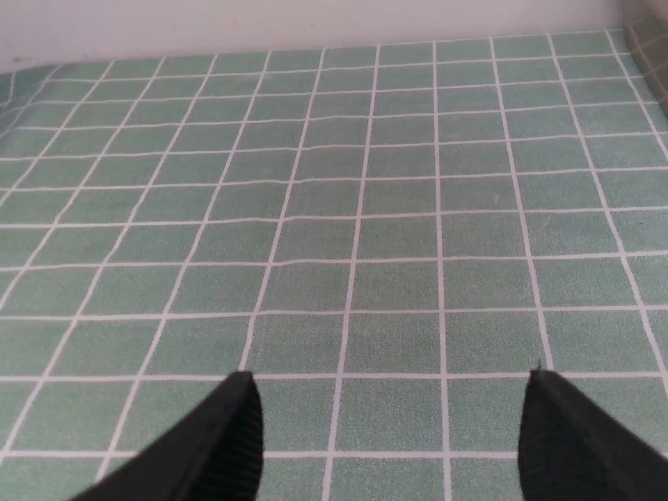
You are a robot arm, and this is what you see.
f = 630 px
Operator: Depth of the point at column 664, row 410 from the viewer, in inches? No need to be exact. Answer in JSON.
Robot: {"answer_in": 10}
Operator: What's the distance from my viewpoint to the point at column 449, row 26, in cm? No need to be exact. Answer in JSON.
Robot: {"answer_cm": 55}
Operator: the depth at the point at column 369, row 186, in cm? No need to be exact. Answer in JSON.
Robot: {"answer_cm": 40}
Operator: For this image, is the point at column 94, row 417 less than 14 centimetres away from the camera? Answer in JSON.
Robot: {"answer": false}
